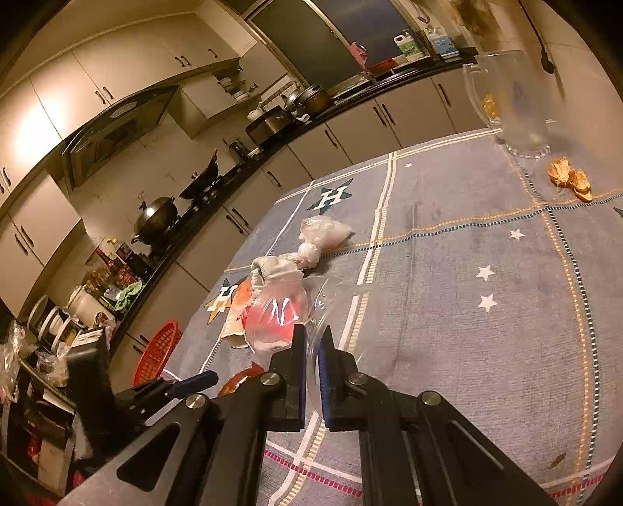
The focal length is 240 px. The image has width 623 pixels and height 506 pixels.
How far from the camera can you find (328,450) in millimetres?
140

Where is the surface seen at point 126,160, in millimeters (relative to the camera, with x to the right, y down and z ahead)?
(-1236, -742, 1157)

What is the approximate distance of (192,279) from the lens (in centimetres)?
100.4

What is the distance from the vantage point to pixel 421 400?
6.2cm

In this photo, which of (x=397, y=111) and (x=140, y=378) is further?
(x=397, y=111)

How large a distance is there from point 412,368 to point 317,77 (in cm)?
219.3

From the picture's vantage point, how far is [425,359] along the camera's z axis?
15.0 cm

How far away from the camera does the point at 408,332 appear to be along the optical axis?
0.572 ft

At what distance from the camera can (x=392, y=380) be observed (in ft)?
0.506

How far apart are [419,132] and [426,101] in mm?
208

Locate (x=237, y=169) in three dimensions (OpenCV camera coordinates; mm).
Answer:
(-577, -816, 1799)

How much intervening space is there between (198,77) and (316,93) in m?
0.940

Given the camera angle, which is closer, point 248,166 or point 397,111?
point 397,111

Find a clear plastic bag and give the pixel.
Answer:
(280,319)

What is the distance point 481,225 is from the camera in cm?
19.0

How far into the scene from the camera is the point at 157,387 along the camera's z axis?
0.196 meters

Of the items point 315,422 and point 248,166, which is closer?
point 315,422

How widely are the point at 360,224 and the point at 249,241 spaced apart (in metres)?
0.291
